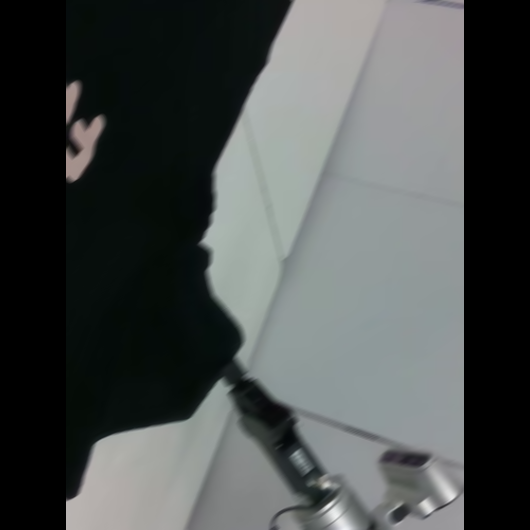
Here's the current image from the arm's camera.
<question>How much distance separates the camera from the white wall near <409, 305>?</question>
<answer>89.4 centimeters.</answer>
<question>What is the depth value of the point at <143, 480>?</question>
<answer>64.8 centimeters.</answer>
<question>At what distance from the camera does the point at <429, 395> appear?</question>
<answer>84.6 centimeters.</answer>
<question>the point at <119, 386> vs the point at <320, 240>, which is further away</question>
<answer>The point at <320, 240>.</answer>
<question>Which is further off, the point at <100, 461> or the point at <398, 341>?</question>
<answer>The point at <398, 341>.</answer>
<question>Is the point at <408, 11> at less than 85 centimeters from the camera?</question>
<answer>No.</answer>
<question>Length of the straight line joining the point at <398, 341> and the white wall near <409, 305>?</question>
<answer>5.5 centimeters.</answer>
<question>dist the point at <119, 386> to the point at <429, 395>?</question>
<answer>47.2 centimeters.</answer>
